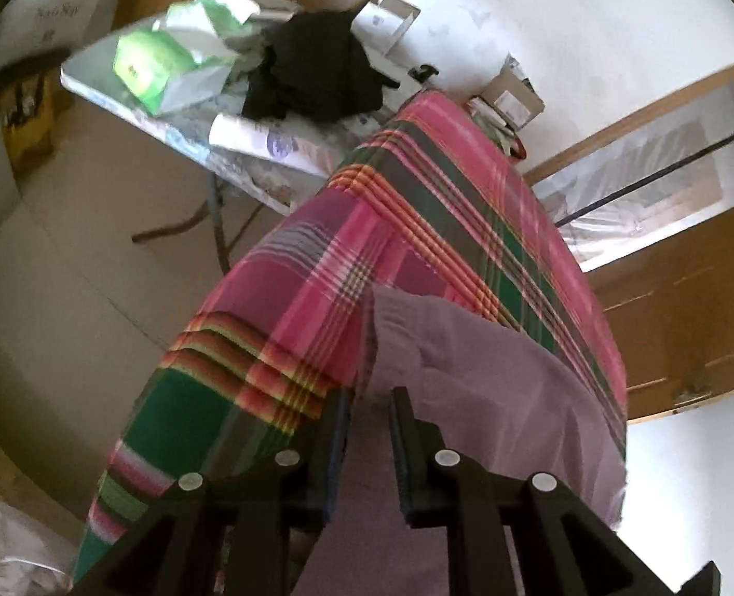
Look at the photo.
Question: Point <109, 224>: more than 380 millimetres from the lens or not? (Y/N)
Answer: Y

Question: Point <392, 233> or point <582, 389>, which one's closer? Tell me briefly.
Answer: point <392, 233>

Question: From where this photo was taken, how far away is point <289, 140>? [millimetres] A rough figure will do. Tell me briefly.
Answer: 311 millimetres, roughly.

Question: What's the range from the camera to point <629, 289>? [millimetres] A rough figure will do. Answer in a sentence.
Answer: The depth is 1254 millimetres.

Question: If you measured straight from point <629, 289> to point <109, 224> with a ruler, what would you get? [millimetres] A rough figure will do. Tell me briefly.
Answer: 2178 millimetres

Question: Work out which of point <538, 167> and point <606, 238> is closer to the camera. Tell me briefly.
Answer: point <538, 167>

